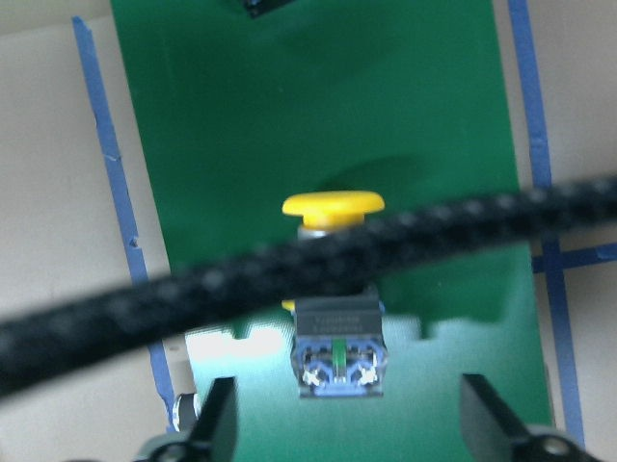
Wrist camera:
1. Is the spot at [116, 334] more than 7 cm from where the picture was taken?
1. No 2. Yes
2. Yes
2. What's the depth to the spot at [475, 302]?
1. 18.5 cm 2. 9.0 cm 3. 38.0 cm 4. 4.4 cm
1. 18.5 cm
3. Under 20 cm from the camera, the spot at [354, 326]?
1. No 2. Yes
2. Yes
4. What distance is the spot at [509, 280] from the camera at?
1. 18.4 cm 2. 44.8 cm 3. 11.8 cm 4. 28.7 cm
1. 18.4 cm
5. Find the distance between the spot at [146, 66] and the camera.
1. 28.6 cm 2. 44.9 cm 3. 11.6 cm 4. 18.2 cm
4. 18.2 cm
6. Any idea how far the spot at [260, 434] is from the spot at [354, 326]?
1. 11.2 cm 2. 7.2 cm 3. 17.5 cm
2. 7.2 cm
